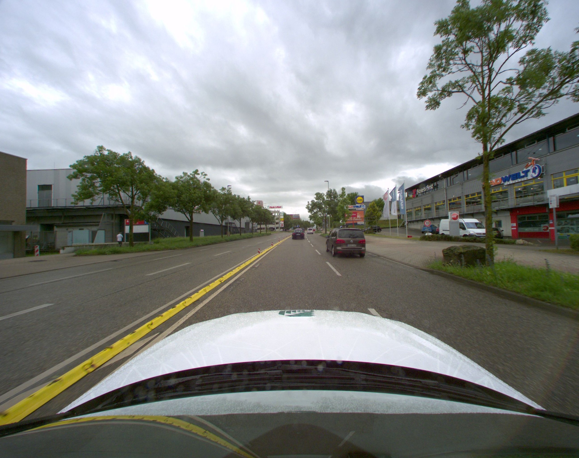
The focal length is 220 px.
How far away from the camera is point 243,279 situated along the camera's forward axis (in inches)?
254

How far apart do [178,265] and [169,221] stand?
37912 mm

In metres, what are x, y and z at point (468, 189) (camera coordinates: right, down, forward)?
(28.37, -6.15, 35.14)

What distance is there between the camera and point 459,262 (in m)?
6.71

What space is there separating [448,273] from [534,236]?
98.2 ft

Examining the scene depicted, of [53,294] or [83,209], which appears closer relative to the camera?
[53,294]

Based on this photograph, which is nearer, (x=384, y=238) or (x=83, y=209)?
(x=384, y=238)

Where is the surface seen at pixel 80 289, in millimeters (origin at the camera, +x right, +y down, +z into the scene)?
(-6225, 1761, 6319)

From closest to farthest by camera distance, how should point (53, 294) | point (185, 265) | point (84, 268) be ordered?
point (53, 294) → point (185, 265) → point (84, 268)

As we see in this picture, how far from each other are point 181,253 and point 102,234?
20.9m

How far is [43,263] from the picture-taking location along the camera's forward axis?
1280 cm

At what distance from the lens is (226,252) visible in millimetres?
15634

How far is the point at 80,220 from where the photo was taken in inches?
1260

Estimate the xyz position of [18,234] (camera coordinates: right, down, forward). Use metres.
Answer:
(-27.98, 0.72, 22.04)

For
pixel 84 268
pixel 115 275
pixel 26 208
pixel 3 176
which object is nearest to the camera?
pixel 115 275

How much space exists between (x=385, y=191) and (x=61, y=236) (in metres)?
46.1

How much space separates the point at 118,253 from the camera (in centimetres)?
1714

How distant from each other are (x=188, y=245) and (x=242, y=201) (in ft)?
76.5

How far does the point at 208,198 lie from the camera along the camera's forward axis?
27407 millimetres

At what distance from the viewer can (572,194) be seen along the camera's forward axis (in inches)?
775

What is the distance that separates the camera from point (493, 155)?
6.26m

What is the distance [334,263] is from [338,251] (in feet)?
5.32

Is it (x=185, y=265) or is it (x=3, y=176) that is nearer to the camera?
(x=185, y=265)
